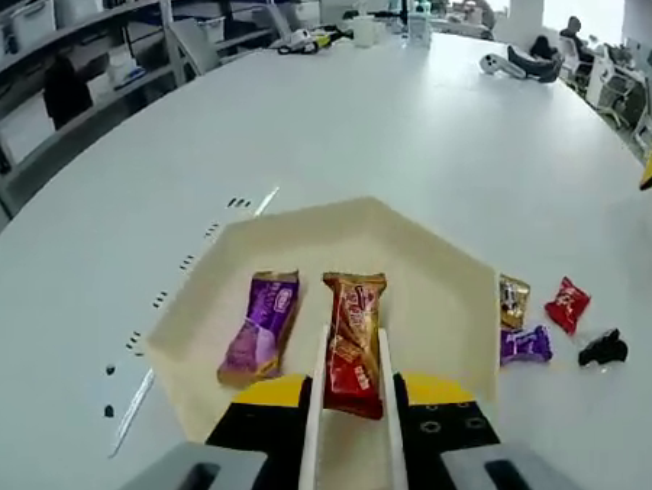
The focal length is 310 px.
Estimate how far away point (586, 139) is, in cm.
40.0
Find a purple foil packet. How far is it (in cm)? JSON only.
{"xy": [260, 325], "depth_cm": 16.5}
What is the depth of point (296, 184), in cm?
30.6
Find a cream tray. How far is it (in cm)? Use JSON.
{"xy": [439, 273], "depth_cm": 19.9}
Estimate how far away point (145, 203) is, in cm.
30.4
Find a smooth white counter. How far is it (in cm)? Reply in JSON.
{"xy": [432, 125], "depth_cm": 40.5}
